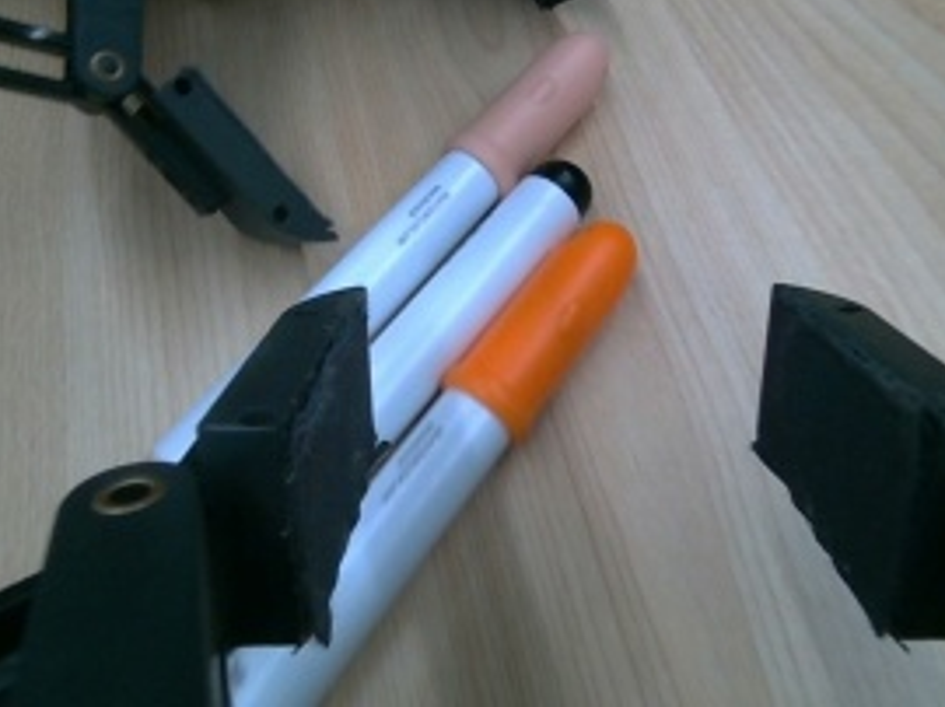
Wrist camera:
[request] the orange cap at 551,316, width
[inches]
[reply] 0.6
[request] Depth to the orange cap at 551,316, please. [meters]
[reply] 0.138
